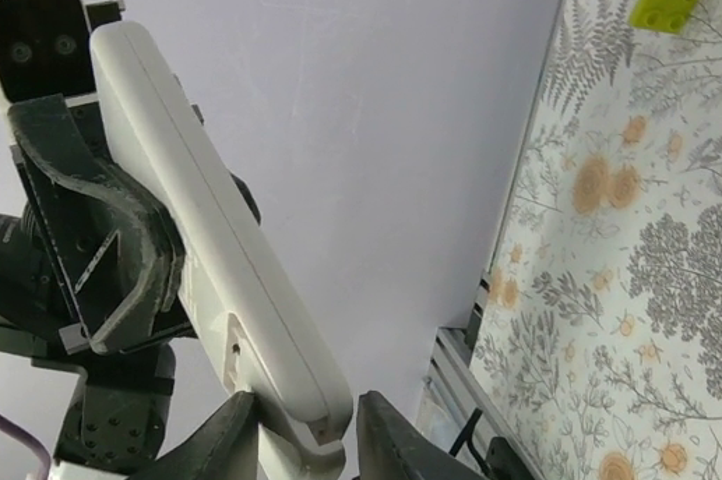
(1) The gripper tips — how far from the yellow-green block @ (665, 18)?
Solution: 37.4 centimeters
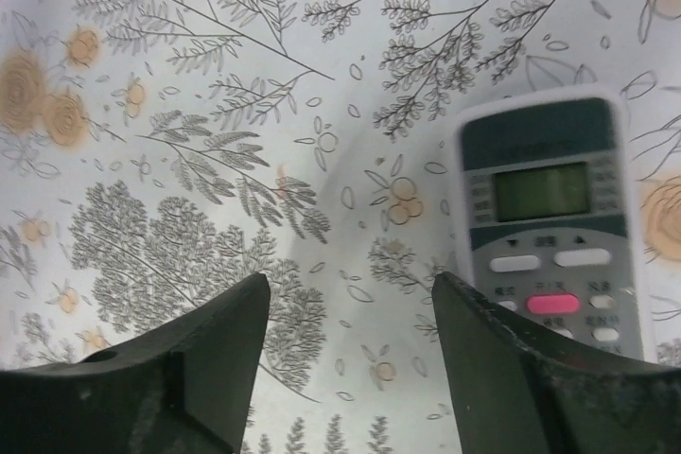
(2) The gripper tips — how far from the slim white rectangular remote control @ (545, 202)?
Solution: 7.2 centimeters
